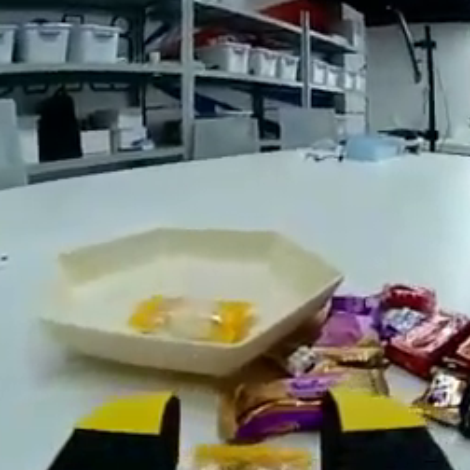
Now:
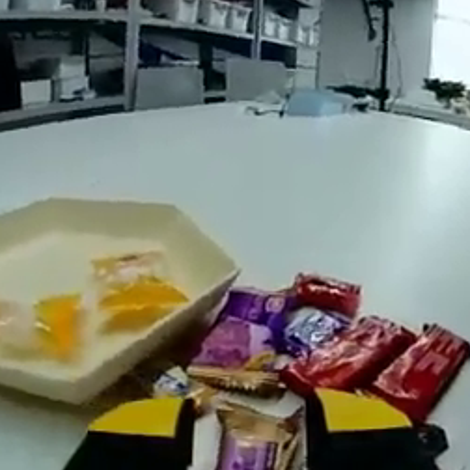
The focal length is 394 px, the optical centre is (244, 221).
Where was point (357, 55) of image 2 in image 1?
[405, 98]
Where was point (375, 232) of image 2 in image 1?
[441, 253]
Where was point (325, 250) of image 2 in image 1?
[401, 268]
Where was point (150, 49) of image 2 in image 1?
[204, 100]
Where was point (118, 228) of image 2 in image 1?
[224, 252]
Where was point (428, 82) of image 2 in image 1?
out of view
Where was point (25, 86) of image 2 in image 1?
[85, 136]
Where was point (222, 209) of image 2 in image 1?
[307, 239]
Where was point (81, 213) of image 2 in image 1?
[189, 240]
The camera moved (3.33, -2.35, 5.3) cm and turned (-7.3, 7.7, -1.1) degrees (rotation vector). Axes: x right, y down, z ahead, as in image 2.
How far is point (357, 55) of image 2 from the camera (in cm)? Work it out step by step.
In image 1: (405, 98)
Lens distortion: too large to triangulate
Estimated depth ≈ 482.8 cm
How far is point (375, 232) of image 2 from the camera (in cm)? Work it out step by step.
In image 1: (441, 253)
Lens distortion: too large to triangulate
Estimated depth ≈ 36.6 cm
